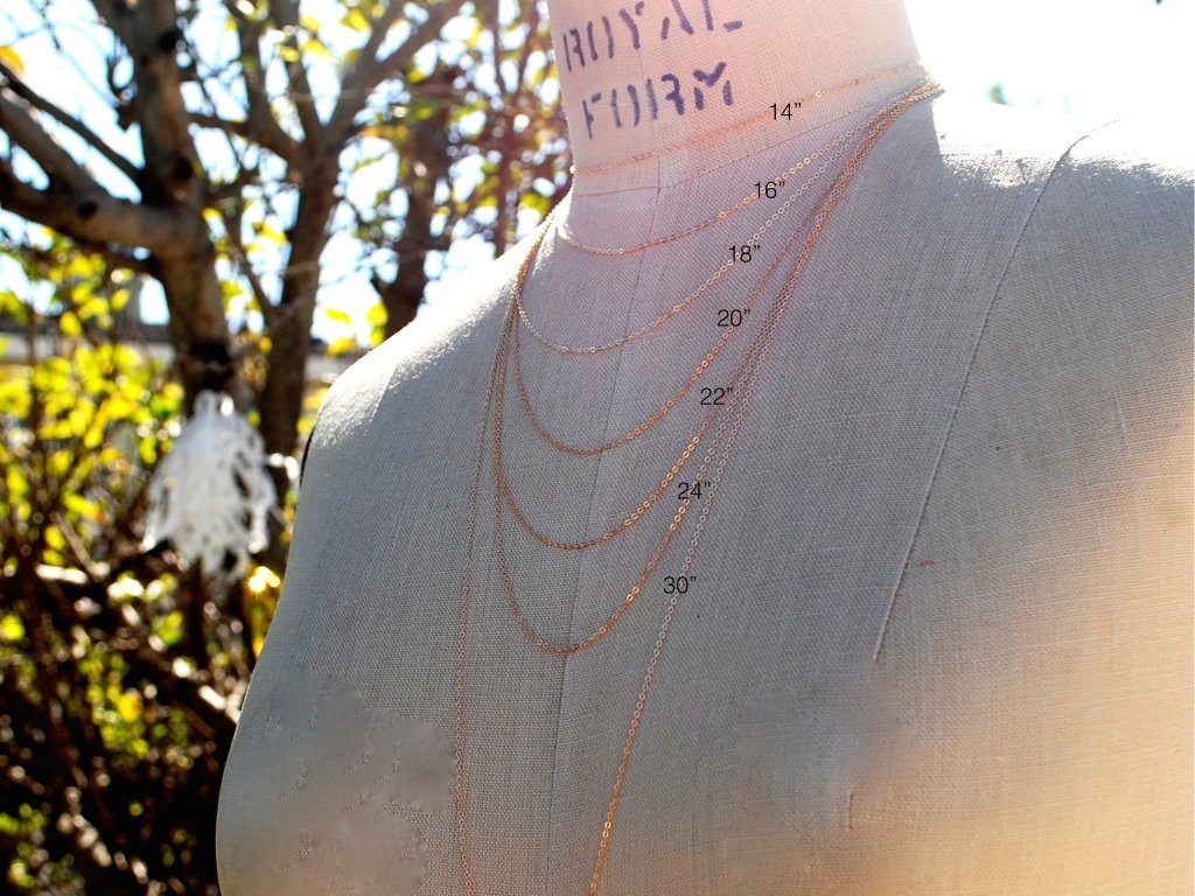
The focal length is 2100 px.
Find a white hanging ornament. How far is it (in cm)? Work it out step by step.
Pixel: (212, 490)
Edge pixels: (205, 574), (219, 394)
Apparent span = √((219 − 205)² + (574 − 394)²) = 181 px
Physical span ≈ 25.0 cm
Distance from the camera = focal length × physical span ÷ apparent span = 2100 × 25.0 ÷ 181 = 290.1 cm
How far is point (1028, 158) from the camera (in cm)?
169.0
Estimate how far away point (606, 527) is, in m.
1.770
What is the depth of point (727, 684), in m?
1.611
